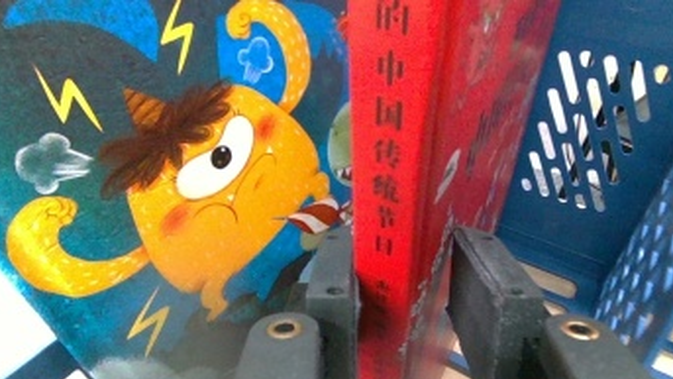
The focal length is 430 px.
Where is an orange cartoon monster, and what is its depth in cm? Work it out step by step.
Location: (177, 187)
Endpoints: (94, 293), (266, 99)
Apparent size = √((266 - 94)² + (293 - 99)²) = 259 px
True size ≈ 8.8 cm
Depth = focal length × true size / apparent size = 430 × 8.8 / 259 = 14.6 cm
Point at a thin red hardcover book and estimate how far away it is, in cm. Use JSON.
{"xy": [399, 197], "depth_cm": 7.0}
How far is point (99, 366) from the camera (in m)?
0.145
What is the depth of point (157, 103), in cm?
13.0
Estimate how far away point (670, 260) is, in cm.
13.5
